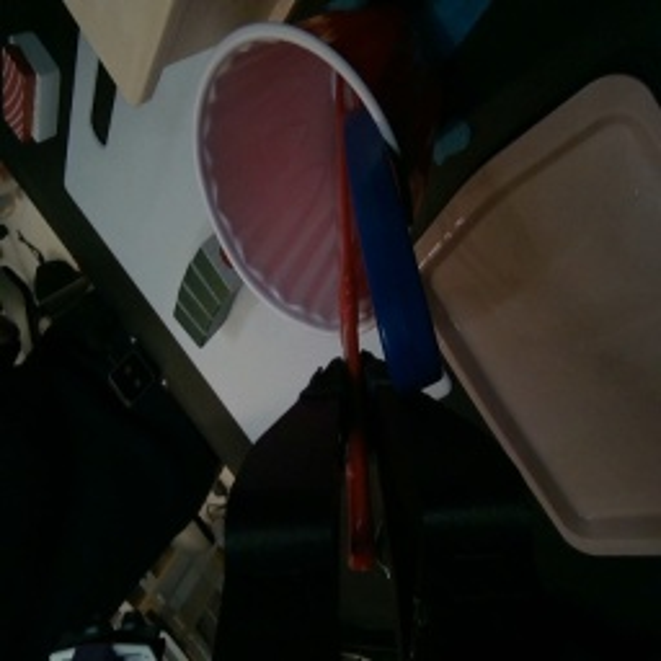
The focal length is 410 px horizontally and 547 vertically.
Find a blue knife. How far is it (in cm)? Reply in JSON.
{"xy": [386, 272], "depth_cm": 10.3}
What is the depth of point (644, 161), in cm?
18.7
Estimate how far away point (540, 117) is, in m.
0.202
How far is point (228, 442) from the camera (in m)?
0.534
